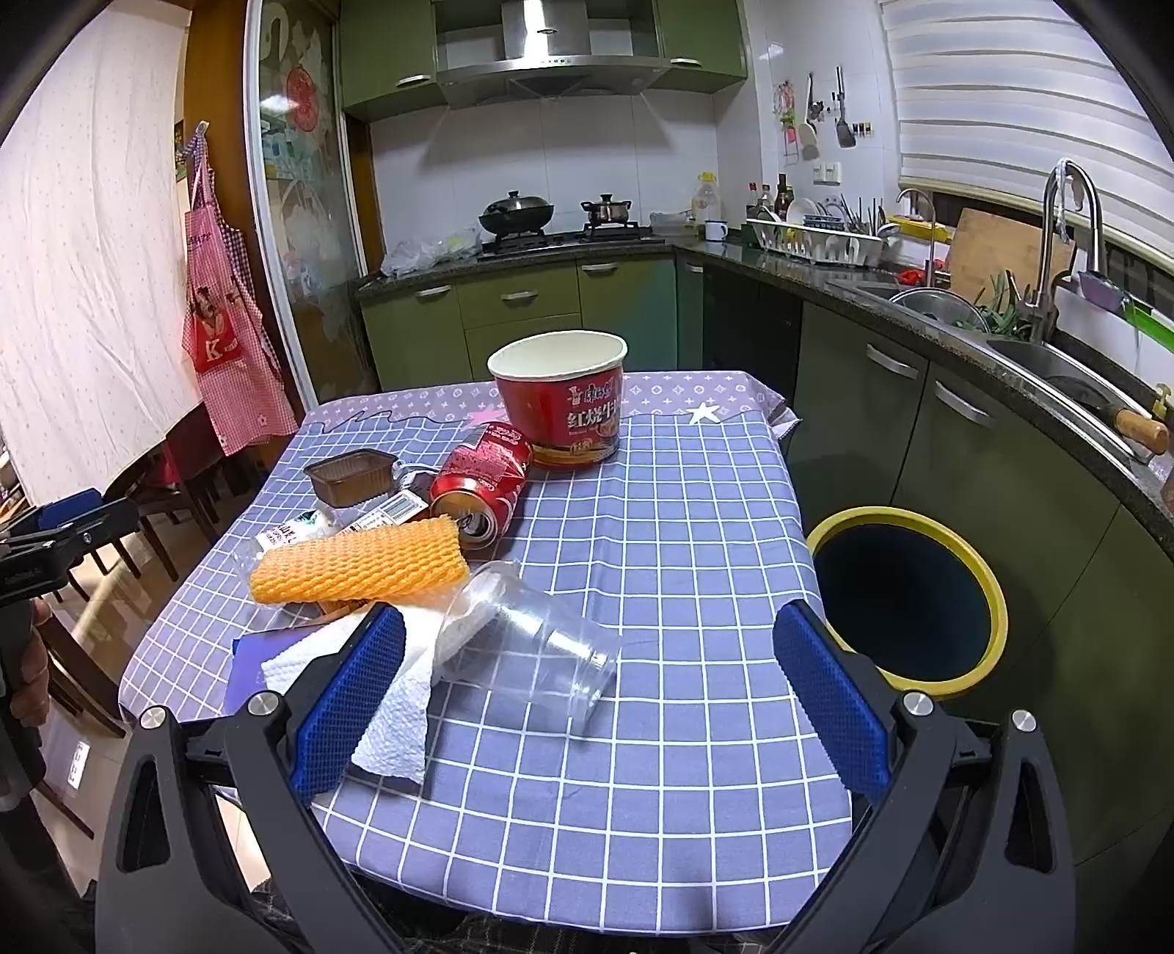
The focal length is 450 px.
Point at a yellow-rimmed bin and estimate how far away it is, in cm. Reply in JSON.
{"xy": [910, 597], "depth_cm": 38.8}
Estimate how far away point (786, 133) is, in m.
1.331
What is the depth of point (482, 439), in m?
0.377
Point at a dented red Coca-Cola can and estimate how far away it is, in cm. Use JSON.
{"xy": [478, 485], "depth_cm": 33.3}
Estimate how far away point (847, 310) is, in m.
0.737
